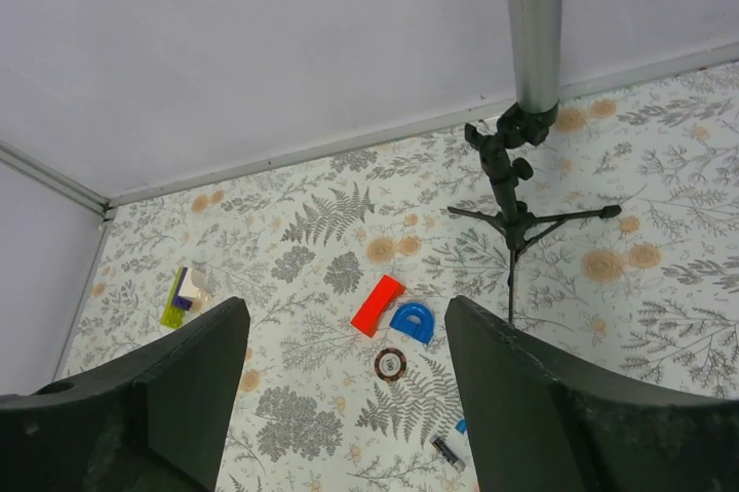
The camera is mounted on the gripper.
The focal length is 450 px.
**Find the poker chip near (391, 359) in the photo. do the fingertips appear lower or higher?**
The fingertips are higher in the photo.

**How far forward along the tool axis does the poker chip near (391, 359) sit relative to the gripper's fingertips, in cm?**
15.8 centimetres more.

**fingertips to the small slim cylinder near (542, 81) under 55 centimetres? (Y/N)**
Y.

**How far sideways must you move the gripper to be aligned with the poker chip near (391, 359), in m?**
0.051 metres right to line up with the poker chip near (391, 359).

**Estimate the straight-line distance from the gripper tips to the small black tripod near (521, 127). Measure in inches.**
10.6 inches, roughly.

